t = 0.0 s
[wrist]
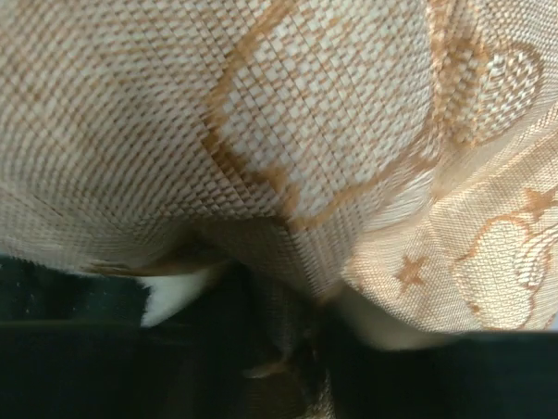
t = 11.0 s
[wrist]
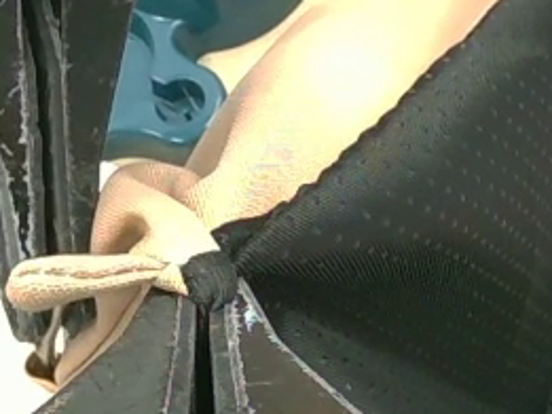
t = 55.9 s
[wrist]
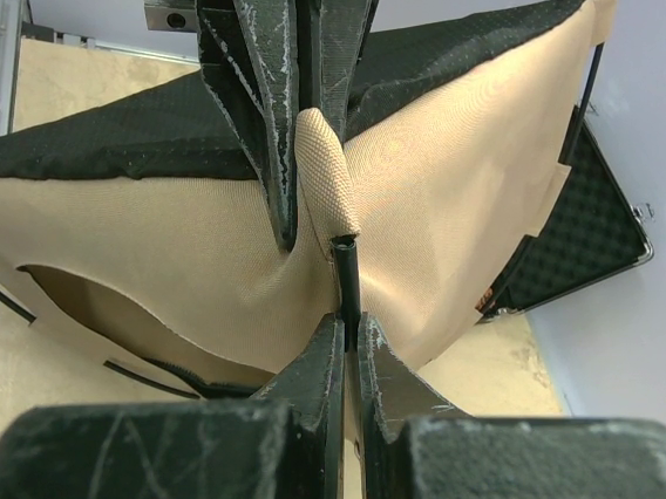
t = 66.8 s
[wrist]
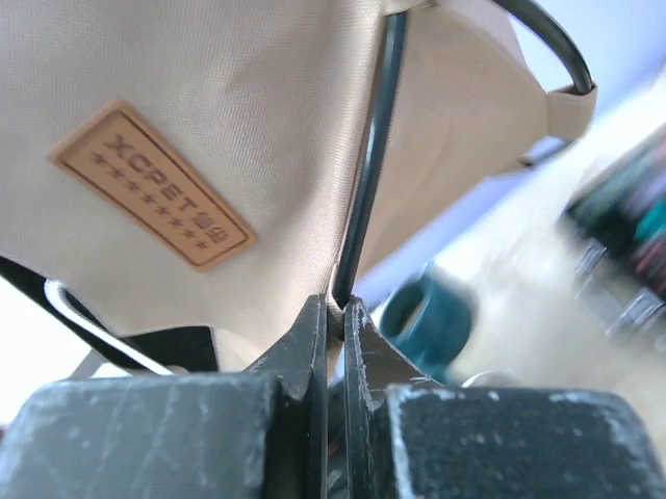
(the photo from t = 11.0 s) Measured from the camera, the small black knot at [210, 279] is 12 cm away.
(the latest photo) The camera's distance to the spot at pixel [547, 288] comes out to 52 cm.
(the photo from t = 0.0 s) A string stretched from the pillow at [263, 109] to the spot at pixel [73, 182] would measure 4 cm.
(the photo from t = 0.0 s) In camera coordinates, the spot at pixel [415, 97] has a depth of 9 cm.
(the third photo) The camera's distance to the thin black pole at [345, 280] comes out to 13 cm.
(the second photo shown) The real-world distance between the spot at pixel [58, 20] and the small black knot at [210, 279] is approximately 6 cm.
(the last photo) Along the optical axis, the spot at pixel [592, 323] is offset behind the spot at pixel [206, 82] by 29 cm.
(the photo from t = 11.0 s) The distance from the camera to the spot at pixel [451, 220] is 18 cm.
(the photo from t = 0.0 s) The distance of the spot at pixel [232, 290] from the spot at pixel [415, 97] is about 7 cm.
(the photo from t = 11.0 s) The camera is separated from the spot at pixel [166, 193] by 14 cm.
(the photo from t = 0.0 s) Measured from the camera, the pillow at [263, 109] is 7 cm away.
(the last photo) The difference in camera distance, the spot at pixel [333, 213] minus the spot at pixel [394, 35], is 3 cm.
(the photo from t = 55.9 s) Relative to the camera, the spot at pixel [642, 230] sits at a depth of 56 cm.
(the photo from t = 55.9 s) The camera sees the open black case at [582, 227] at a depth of 62 cm.
